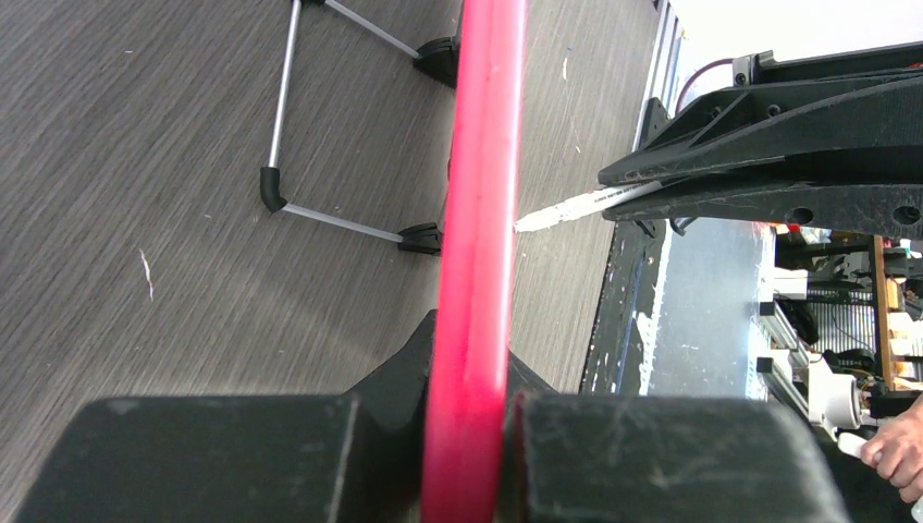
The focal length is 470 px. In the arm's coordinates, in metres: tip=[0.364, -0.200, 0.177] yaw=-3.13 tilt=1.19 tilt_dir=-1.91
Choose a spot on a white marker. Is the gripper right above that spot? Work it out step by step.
White marker: pixel (588, 204)
Going straight down, the gripper lands at: (270, 334)
Gap right in the image ≈ 0.084 m
Gap up in the image ≈ 0.057 m
Image right, in the arm's axes = (cos(yaw), sin(yaw)) = (cos(-3.13), sin(-3.13)) = (-1.000, -0.012)
Image up, in the arm's axes = (-sin(yaw), cos(yaw)) = (0.012, -1.000)
Move = gap right · image right + gap up · image up = 0.084 · (-1.000, -0.012) + 0.057 · (0.012, -1.000) = (-0.083, -0.058) m
Goal = tip + move = (0.364, -0.200) + (-0.083, -0.058) = (0.281, -0.258) m
Distance to move = √((-0.083)² + (-0.058)²) = 0.101 m
Lined up (within 0.02 m)? 0.101 ≥ 0.02, so no
